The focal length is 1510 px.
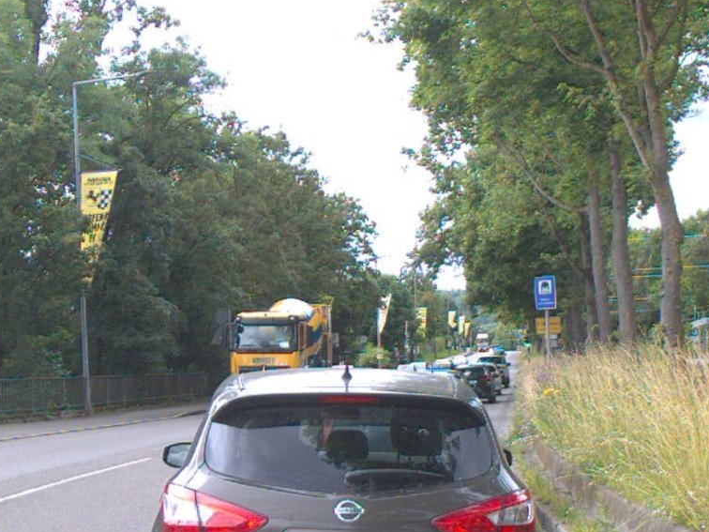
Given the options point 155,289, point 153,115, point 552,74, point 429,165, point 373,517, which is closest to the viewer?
point 373,517

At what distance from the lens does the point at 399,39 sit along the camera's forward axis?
2469 cm

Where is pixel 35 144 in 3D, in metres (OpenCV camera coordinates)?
(-9.44, -3.43, 44.54)

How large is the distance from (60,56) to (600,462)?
41391mm

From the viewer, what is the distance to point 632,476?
13271 millimetres

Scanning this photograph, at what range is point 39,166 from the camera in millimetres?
45009

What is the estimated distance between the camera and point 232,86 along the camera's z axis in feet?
217

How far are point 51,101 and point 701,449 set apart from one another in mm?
44276

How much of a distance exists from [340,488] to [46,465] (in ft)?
60.0

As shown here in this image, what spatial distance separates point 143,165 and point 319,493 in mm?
61576

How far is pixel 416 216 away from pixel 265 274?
7.62 metres

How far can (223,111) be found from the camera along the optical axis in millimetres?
68472

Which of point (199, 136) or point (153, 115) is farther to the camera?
point (199, 136)

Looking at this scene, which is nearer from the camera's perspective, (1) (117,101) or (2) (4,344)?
(2) (4,344)

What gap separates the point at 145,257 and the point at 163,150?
10.5 m

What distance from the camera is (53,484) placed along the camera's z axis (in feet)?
64.6

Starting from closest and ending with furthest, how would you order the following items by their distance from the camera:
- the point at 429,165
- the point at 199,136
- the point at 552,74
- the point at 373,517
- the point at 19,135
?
the point at 373,517, the point at 552,74, the point at 429,165, the point at 19,135, the point at 199,136

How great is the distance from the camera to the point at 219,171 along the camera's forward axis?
6837cm

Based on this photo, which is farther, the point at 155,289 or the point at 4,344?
the point at 155,289

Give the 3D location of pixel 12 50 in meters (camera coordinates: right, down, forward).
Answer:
(-11.88, -7.13, 52.50)

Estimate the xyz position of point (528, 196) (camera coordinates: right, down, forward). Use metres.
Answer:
(5.28, -2.01, 46.92)

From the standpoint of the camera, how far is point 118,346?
53.6m

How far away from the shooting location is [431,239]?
70121 millimetres
